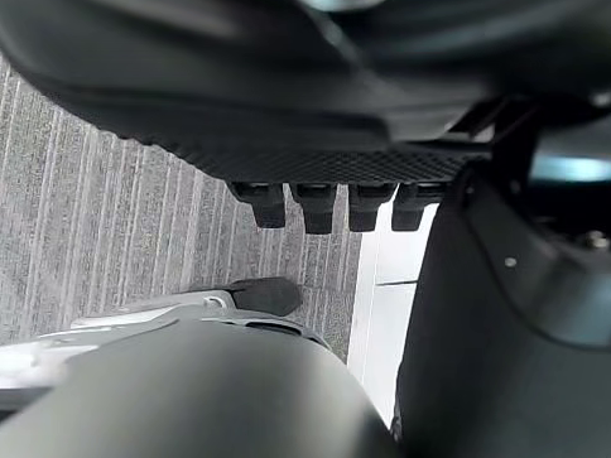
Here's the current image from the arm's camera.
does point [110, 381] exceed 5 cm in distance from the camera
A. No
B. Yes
B. Yes
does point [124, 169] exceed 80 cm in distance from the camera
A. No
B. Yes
A. No
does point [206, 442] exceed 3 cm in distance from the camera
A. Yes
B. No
A. Yes
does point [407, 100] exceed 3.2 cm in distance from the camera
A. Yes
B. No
A. Yes
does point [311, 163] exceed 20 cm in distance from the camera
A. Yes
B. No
B. No
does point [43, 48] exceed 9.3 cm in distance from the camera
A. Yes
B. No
B. No
